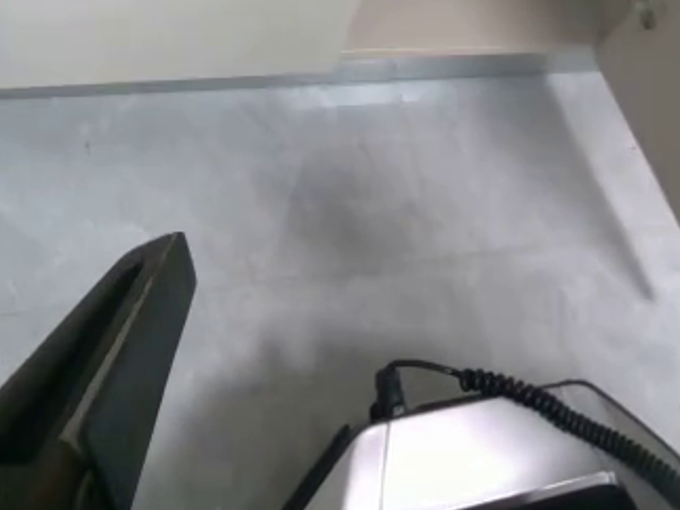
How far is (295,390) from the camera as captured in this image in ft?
2.781

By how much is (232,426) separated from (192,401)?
2.17 inches

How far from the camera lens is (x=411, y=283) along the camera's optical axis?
0.922 meters

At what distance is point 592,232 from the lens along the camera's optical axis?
1.008 meters

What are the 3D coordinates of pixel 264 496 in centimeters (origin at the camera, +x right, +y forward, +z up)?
(-8.9, 80.5, -28.2)

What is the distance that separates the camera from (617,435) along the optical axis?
640 mm

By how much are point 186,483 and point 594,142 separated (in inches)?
30.14

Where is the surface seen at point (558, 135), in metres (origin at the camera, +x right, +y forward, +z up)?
(0.335, 1.044, 0.183)

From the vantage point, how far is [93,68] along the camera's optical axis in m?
0.762

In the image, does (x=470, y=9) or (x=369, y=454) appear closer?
(x=369, y=454)

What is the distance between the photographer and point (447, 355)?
90.1 cm

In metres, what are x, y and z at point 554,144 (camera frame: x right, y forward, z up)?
(0.327, 1.039, 0.169)

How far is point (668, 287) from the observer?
3.311 ft

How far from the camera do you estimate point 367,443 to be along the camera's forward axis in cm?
58.9

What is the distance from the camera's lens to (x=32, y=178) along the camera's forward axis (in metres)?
0.854

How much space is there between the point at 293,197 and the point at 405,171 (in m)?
0.164

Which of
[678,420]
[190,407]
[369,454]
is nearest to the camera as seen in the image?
[369,454]

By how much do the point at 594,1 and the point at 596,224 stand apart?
317 mm

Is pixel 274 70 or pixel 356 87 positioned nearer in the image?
pixel 274 70

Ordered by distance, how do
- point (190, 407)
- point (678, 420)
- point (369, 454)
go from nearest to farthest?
point (369, 454) < point (190, 407) < point (678, 420)

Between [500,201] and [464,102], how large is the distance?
0.159 metres

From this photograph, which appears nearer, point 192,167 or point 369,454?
point 369,454

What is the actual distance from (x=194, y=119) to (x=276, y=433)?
414mm
